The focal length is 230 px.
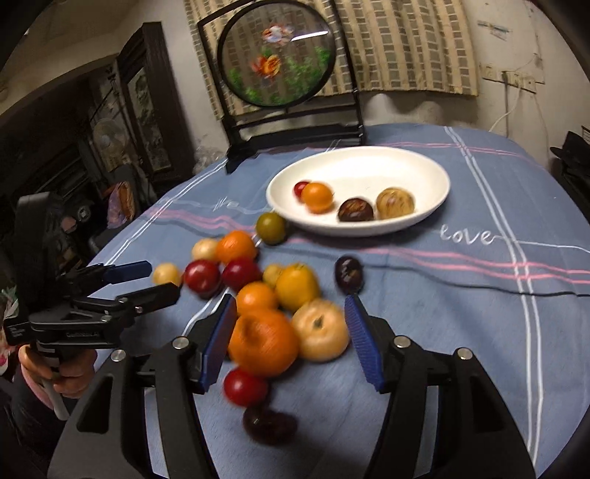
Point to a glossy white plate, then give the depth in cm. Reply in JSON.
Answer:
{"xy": [439, 177], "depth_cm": 25.0}

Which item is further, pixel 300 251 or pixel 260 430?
pixel 300 251

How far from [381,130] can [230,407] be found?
62.9 centimetres

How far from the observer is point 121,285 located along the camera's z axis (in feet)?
0.92

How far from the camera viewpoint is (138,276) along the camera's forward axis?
0.21 metres

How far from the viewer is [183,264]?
0.28 meters

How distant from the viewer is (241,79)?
1.469ft

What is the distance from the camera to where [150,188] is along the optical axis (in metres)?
1.79

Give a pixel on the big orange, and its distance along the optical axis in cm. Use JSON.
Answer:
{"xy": [263, 343], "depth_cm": 12.1}

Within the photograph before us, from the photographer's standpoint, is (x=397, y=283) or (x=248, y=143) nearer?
(x=397, y=283)

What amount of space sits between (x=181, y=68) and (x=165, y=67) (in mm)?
130

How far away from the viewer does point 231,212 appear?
1.139ft

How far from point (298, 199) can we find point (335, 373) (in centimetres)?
22.9

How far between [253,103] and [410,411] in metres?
0.60

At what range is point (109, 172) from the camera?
2.23 metres

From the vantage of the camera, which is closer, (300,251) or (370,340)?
(370,340)

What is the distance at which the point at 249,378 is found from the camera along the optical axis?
12.5 cm

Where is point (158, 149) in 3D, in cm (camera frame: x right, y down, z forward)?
(-104.5, -71.1, 144.0)

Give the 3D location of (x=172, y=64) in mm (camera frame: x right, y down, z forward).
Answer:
(-878, -1294, 1104)
